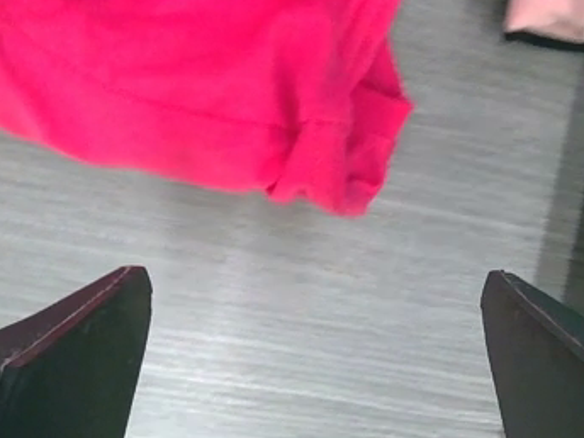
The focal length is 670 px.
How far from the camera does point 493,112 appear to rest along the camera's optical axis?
29.1cm

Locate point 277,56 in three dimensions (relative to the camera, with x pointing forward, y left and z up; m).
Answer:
(0.237, 0.005, 0.058)

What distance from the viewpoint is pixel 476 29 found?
286 mm

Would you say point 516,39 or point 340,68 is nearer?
point 340,68

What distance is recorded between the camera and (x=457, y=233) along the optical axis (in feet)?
0.968

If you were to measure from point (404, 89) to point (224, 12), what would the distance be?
84 millimetres

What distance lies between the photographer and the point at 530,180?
0.971 feet

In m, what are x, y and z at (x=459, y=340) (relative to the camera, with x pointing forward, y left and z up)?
(0.300, -0.076, -0.055)

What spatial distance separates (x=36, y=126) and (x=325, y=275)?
0.428 feet

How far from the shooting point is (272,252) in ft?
0.943

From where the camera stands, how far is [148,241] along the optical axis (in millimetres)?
282

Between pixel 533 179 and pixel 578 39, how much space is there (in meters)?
0.064

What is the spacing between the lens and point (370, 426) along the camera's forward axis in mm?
300

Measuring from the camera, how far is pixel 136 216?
0.280 meters

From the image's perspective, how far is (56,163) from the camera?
275mm

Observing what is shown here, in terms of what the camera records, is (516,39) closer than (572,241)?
Yes

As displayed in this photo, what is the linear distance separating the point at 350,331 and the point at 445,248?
56 millimetres

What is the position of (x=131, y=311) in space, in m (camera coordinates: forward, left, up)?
(0.141, 0.033, -0.019)

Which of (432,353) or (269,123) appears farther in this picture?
(432,353)

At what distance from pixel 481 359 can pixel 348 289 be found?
0.233ft

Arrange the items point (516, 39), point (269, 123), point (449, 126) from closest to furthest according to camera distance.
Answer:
point (269, 123) < point (516, 39) < point (449, 126)

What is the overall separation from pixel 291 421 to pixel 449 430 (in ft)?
0.241

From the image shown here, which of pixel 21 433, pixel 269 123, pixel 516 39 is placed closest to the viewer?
pixel 21 433
